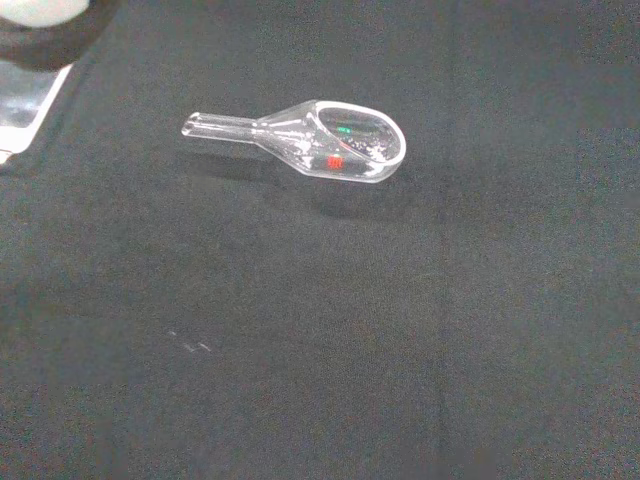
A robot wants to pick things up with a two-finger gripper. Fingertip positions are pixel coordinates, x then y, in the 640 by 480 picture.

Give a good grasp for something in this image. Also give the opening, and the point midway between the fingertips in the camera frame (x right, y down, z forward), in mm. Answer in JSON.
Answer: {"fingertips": [[311, 204], [317, 96]], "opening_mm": 70, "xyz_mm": [-4, -47, 303]}

